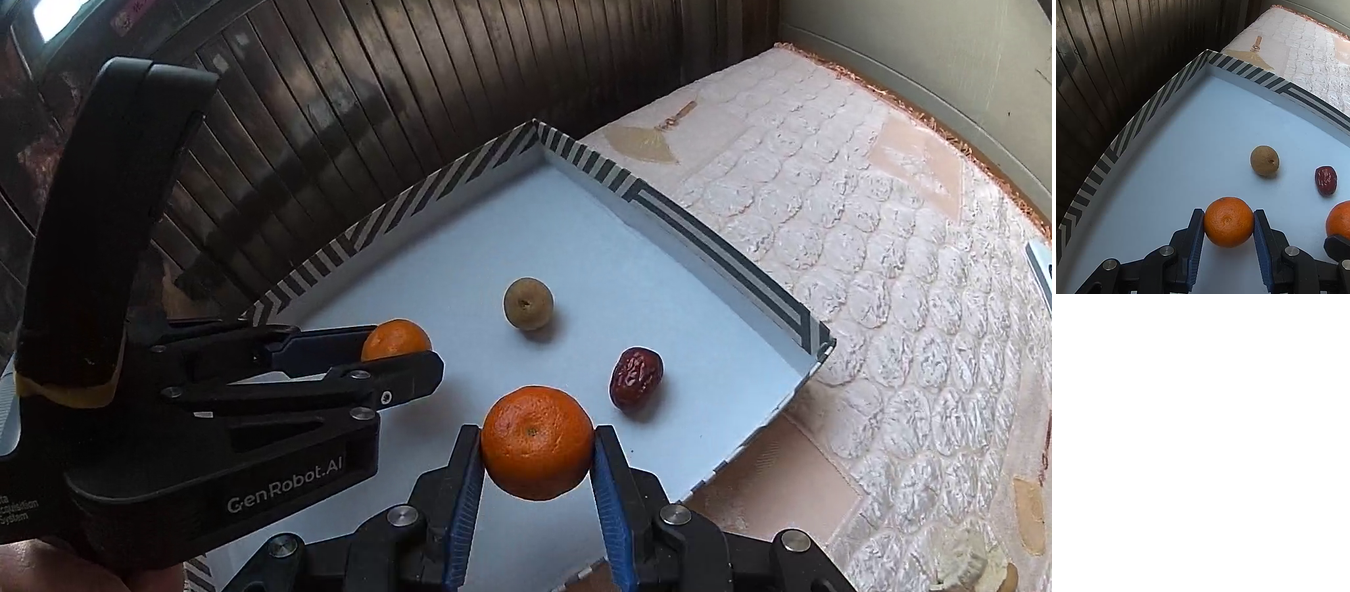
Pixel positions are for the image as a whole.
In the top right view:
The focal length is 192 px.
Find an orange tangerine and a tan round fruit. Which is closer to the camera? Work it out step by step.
Orange tangerine: pixel (1229, 221), depth ≈ 10.7 cm
Tan round fruit: pixel (1264, 161), depth ≈ 15.0 cm
Compare the depths: 10.7 < 15.0
Answer: orange tangerine
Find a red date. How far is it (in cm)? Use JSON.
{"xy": [1326, 180], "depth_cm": 15.5}
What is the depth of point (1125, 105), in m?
0.262
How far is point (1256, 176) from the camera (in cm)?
16.7
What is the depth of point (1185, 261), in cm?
7.4
